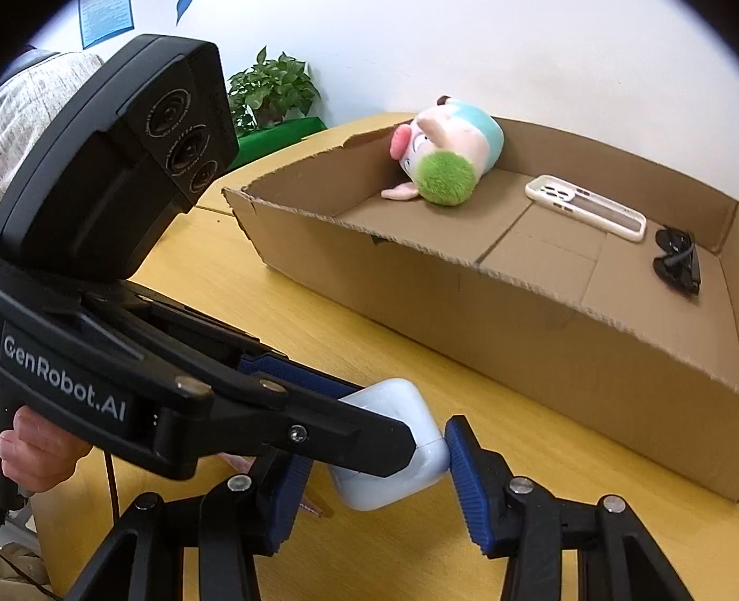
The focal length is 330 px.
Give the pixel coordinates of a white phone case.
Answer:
(586, 207)

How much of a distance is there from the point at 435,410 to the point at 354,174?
0.857 feet

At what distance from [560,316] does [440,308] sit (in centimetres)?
5.9

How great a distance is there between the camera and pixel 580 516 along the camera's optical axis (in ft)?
0.19

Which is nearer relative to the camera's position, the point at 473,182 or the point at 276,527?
the point at 276,527

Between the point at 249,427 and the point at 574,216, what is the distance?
0.34 meters

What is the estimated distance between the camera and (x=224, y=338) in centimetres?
12.6

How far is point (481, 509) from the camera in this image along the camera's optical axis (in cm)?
6.6

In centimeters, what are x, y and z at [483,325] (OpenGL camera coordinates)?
(4.9, -1.0, -13.4)

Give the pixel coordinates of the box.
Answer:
[538, 284]

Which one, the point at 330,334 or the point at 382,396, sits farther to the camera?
the point at 330,334

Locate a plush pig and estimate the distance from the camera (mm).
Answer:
[447,161], 274 mm

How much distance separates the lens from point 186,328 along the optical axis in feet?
0.39

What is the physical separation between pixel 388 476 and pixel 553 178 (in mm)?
382

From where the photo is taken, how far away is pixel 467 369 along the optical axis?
171 millimetres

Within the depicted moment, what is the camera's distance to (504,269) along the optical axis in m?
0.23

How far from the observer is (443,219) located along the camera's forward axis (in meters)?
0.30

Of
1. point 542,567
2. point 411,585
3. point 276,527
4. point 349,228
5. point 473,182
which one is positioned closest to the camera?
point 542,567

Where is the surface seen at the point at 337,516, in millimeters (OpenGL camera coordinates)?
(-15, -97, -123)

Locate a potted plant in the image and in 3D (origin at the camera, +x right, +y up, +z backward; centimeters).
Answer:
(271, 97), at (-36.2, 75.2, -99.5)

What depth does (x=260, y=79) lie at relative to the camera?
3.162 feet
